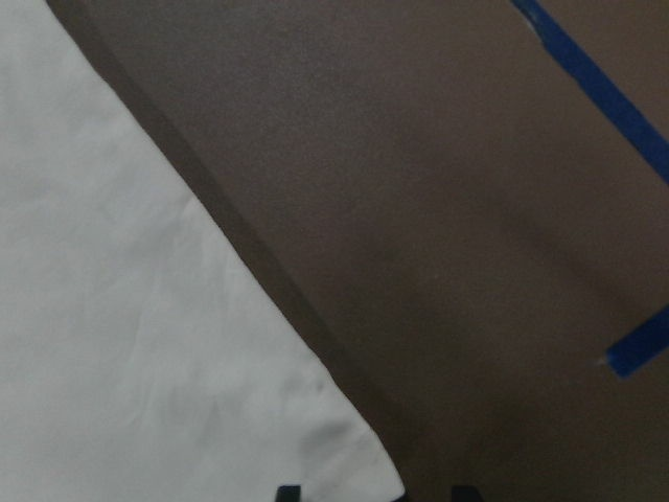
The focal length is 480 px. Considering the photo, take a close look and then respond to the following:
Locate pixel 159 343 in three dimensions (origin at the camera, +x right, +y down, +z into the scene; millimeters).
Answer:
(-64, 34, 174)

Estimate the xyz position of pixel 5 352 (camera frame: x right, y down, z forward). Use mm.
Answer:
(-123, 39, 180)

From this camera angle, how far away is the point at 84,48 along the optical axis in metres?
0.203

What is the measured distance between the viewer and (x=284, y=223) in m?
0.179

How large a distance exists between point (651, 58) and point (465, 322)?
11.8 centimetres

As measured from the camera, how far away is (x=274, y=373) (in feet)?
0.547

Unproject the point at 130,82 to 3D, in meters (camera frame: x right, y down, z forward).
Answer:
(-0.084, -0.068, 0.198)

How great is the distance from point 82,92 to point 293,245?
0.360 ft

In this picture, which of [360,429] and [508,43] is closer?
[360,429]

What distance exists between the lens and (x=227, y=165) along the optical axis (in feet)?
0.609

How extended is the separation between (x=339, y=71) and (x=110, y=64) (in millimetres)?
96

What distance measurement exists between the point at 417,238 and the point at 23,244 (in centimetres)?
15.1

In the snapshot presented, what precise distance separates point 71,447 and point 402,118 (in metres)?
0.169

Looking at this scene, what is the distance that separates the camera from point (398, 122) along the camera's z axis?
18.1 cm

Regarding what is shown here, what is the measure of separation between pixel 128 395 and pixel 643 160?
0.200m

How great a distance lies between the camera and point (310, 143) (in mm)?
183

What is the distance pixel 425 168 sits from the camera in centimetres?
17.7

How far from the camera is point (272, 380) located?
6.55 inches

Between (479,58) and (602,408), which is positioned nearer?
(602,408)

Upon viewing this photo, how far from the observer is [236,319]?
172 mm
